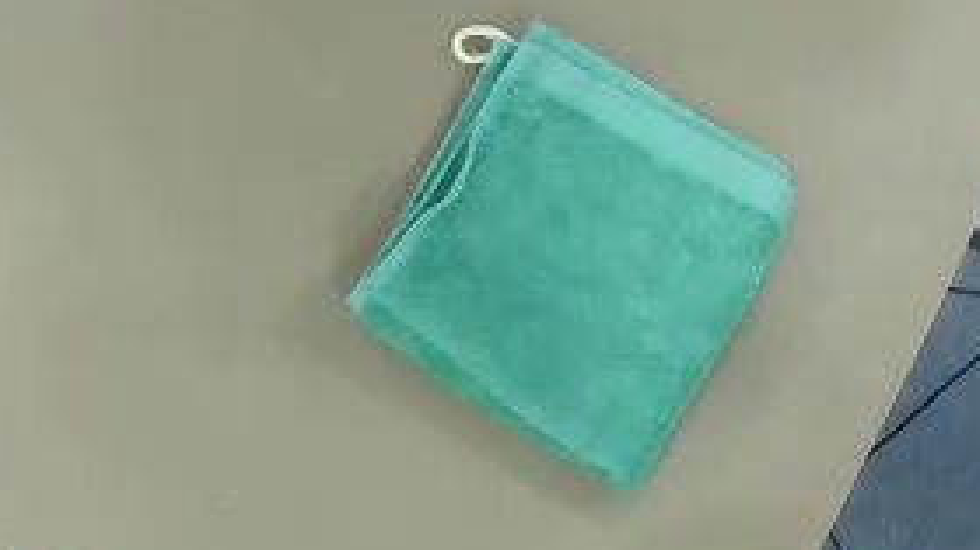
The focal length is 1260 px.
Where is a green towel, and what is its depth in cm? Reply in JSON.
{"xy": [575, 260], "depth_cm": 60.8}
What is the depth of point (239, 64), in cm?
63.6
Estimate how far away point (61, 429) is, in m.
0.59
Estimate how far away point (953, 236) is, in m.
0.67
